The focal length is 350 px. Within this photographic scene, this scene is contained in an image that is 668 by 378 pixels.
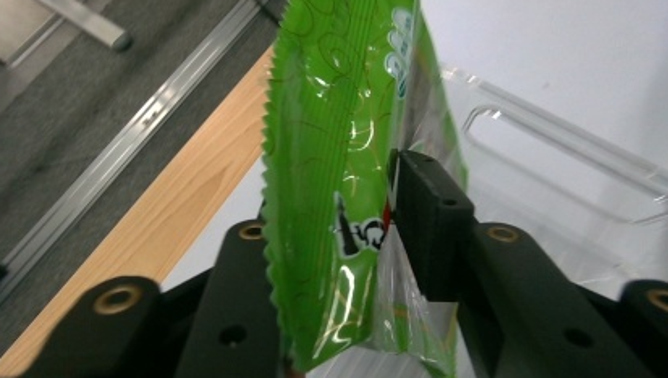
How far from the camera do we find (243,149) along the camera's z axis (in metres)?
0.26

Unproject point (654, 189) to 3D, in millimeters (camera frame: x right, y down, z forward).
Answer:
(184, 0, 200)

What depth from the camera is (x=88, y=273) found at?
236 mm

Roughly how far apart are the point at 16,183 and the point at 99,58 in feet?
1.48

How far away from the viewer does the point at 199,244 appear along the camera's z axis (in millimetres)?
214

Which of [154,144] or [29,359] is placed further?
[154,144]

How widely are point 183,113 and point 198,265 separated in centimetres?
94.9

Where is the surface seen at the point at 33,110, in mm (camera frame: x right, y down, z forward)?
(-937, -244, 1086)

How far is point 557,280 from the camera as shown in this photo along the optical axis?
6.2 centimetres

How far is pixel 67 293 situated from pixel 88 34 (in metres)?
1.28

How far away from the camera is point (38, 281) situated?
91.4cm

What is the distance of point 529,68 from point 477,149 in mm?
72

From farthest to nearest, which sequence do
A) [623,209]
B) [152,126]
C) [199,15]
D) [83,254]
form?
1. [199,15]
2. [152,126]
3. [83,254]
4. [623,209]

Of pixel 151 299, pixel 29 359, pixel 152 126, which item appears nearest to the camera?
pixel 151 299

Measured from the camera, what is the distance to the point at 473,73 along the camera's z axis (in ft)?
0.77

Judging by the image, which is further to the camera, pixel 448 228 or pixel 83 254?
pixel 83 254

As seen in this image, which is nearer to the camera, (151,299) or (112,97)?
(151,299)

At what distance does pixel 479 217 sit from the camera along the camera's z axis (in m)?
0.20

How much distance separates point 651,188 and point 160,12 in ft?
4.51

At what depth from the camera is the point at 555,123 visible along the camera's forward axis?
219 mm

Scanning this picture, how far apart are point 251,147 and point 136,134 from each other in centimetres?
94.6

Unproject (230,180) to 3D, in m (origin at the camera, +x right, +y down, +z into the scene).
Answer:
(-0.073, -0.006, 0.247)

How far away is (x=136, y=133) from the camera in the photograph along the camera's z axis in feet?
3.39
